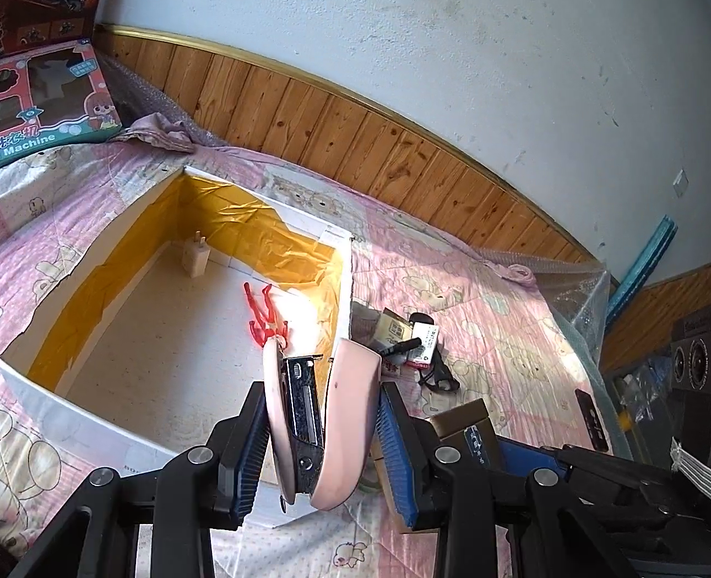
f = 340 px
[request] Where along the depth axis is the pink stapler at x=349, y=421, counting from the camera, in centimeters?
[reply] 10 centimetres.
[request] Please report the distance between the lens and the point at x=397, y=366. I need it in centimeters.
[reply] 45 centimetres.
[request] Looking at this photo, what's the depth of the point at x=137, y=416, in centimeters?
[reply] 24 centimetres.
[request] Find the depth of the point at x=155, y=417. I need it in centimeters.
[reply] 25 centimetres.
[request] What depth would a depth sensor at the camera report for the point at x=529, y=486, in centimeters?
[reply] 7 centimetres.
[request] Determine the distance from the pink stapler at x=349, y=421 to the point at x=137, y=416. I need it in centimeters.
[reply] 25 centimetres.
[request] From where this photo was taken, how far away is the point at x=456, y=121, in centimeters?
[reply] 71 centimetres.
